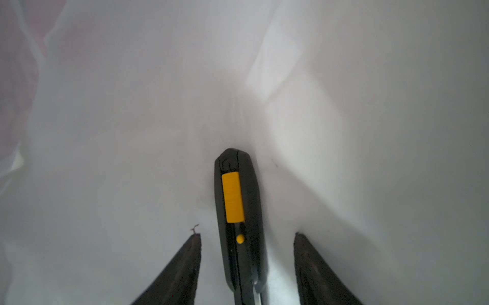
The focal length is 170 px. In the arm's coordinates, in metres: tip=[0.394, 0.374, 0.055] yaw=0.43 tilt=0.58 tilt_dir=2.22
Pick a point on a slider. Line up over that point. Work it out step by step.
Slider: pixel (232, 196)
Where the gripper would land: (250, 233)
Gap right in the image ≈ -0.012 m
Gap up in the image ≈ 0.023 m
Image right, in the arm's axes = (cos(yaw), sin(yaw)) = (cos(0.43), sin(0.43)) = (0.909, 0.417)
Image up, in the arm's axes = (-sin(yaw), cos(yaw)) = (-0.417, 0.909)
Move = gap right · image right + gap up · image up = -0.012 · (0.909, 0.417) + 0.023 · (-0.417, 0.909) = (-0.020, 0.016) m
Target = tip + move = (0.394, 0.374) + (-0.020, 0.016) = (0.374, 0.390) m
Length of the move = √((-0.020)² + 0.016²) = 0.026 m
Lined up before the move (within 0.02 m)? 0.026 ≥ 0.02, so no
